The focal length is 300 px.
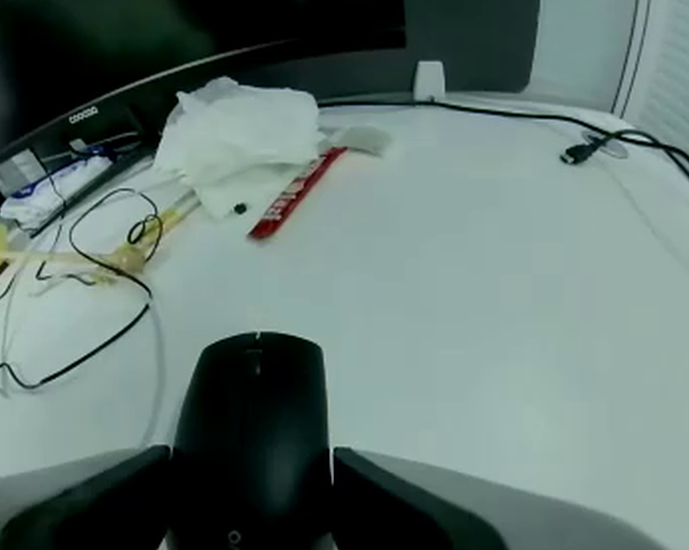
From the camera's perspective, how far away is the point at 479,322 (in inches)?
7.09

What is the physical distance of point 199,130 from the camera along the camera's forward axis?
0.250 metres

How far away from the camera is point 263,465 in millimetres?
89

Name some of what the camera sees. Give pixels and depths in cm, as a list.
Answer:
- white desk (507, 296): 19.2 cm
- black computer mouse (253, 461): 8.9 cm

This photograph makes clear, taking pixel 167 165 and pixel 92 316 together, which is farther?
pixel 167 165

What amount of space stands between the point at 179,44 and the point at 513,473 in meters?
0.360

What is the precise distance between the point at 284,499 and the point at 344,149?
0.997 ft

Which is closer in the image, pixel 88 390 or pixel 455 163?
pixel 88 390

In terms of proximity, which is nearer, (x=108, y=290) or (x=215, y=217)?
(x=108, y=290)

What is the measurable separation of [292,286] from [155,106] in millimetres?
309

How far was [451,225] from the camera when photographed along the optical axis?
0.235 meters

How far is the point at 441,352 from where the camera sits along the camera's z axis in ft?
0.550

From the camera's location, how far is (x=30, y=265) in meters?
0.226

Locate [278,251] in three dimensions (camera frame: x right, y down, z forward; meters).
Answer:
(-0.048, -0.018, 0.221)

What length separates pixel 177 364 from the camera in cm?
15.8

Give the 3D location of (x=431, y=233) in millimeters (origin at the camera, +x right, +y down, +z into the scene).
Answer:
(65, -31, 229)

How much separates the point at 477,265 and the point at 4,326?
42.5cm

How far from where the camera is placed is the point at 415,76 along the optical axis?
373 mm
